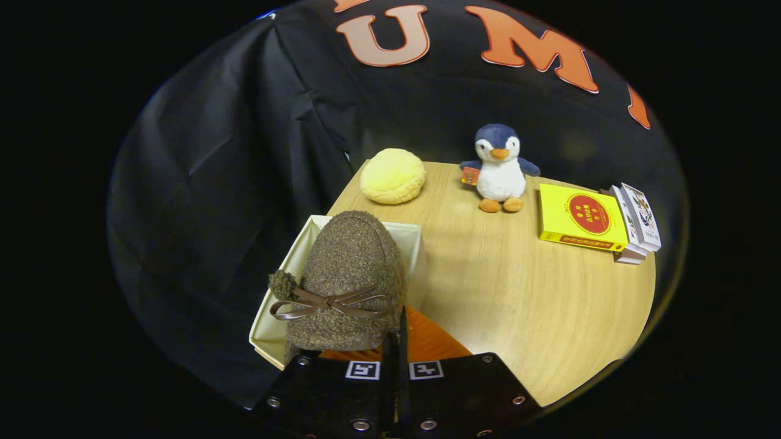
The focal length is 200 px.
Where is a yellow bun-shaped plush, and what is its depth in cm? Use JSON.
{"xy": [392, 175], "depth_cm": 44.4}
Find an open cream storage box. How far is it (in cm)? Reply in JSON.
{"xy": [415, 238], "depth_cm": 26.0}
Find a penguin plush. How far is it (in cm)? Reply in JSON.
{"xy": [500, 167], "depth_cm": 37.8}
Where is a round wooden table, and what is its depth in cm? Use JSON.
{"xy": [519, 305], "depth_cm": 30.2}
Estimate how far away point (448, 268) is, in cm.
38.3
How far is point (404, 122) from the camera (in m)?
0.662
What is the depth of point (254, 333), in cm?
19.4
